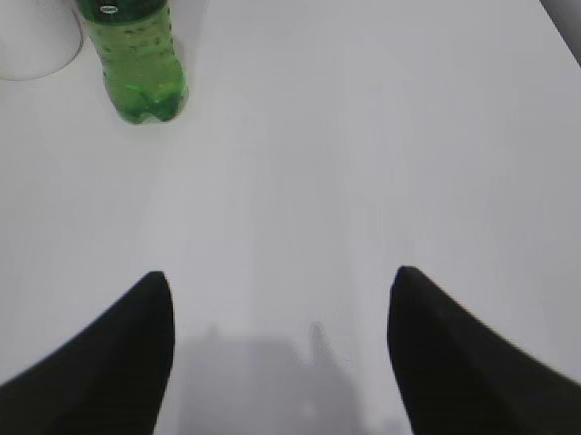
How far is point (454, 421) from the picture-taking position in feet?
0.28

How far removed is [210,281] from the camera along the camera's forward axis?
0.904 feet

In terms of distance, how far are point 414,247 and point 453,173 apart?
0.06m

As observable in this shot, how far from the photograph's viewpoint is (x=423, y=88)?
359mm

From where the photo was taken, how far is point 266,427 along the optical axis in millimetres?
237

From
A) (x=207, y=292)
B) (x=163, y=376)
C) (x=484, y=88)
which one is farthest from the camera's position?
(x=484, y=88)

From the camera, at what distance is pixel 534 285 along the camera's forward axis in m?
0.28

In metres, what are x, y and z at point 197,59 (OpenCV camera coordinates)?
(-0.071, -0.121, 0.372)

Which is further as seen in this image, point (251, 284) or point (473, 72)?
point (473, 72)

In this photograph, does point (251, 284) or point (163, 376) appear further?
point (251, 284)

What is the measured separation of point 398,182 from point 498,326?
10.3 cm

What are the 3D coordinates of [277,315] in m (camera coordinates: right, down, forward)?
(-0.007, 0.053, 0.266)

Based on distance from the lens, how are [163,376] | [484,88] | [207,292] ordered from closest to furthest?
[163,376] < [207,292] < [484,88]

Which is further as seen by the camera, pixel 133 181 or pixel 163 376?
pixel 133 181

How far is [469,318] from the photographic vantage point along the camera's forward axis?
95 millimetres

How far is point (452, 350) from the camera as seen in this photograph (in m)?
0.09

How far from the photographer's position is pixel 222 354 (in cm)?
25.4

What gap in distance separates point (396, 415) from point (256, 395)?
6.8 cm

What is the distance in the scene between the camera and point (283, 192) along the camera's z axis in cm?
30.8

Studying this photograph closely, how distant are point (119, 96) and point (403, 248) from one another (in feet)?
0.66

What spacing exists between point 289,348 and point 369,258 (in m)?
0.07

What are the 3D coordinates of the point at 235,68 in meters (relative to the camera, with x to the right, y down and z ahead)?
(-0.041, -0.112, 0.368)

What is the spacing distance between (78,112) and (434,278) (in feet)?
0.85
